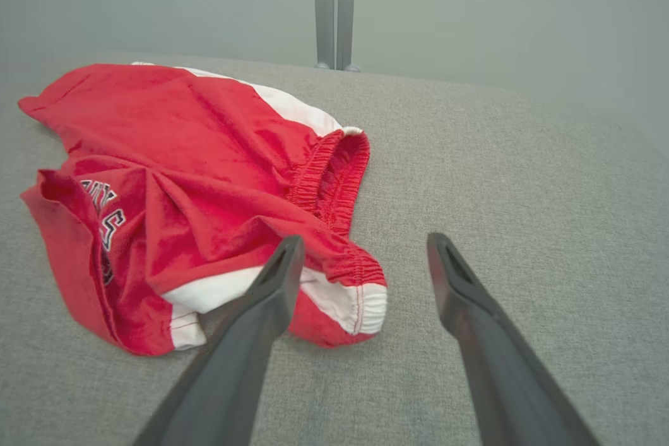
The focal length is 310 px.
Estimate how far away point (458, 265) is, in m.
0.09
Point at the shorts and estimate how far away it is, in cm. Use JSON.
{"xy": [202, 155], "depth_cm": 24.9}
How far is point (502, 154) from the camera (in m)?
0.30
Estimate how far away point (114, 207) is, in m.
0.18
